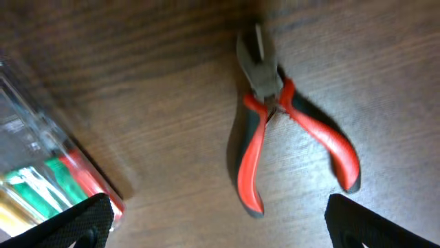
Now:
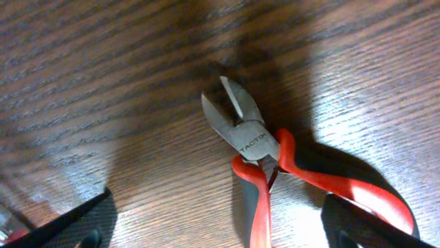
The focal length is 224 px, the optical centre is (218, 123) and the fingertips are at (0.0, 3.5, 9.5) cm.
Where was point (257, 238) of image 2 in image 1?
[247, 162]
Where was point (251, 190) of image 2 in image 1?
[254, 119]
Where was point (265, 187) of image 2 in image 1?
[264, 119]
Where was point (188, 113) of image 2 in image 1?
[211, 57]
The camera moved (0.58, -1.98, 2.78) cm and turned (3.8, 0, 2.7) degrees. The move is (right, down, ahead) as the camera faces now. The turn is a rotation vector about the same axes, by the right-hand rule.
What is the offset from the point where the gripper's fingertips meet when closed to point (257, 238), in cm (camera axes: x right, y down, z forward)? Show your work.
In image 1: (247, 162)
Lens distortion: small
Without the rotation = (247, 162) rotated by (-3.8, 0, -2.7) degrees = (250, 176)
Disparity in y = 176 - 238 = -62 px
Pixels from centre = 176 - 123 = 53 px
Depth = (focal length * move down - pixels from centre * move ahead) / disparity = (224 * (-1.98) - 53 * 2.78) / (-62) = (-443.52 - 147.34) / (-62) = -590.86 / (-62) = 9.5 cm
Right of the camera = (x - centre x) * depth / focal length = (257 - 218) * 9.5 / 224 = 1.7 cm
Down from the camera = (y - centre y) * depth / focal length = (238 - 123) * 9.5 / 224 = 4.9 cm
From the fingertips = (right, down, depth) - fingertips = (1.7, 4.9, 9.5) - (0.0, 3.5, 9.5) = (1.7, 1.4, 0.0) cm
Between the fingers? maybe
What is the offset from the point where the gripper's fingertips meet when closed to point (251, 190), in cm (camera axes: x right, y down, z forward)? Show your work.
In image 1: (254, 119)
Lens distortion: small
Without the rotation = (254, 119) rotated by (-3.8, 0, -2.7) degrees = (254, 132)
Disparity in y = 132 - 190 = -58 px
Pixels from centre = 132 - 123 = 9 px
Depth = (focal length * move down - pixels from centre * move ahead) / disparity = (224 * (-1.98) - 9 * 2.78) / (-58) = (-443.52 - 25.02) / (-58) = -468.54 / (-58) = 8.1 cm
Right of the camera = (x - centre x) * depth / focal length = (251 - 218) * 8.1 / 224 = 1.2 cm
Down from the camera = (y - centre y) * depth / focal length = (190 - 123) * 8.1 / 224 = 2.4 cm
From the fingertips = (right, down, depth) - fingertips = (1.2, 2.4, 8.1) - (0.0, 3.5, 9.5) = (1.2, -1.1, -1.4) cm
Between the fingers? maybe
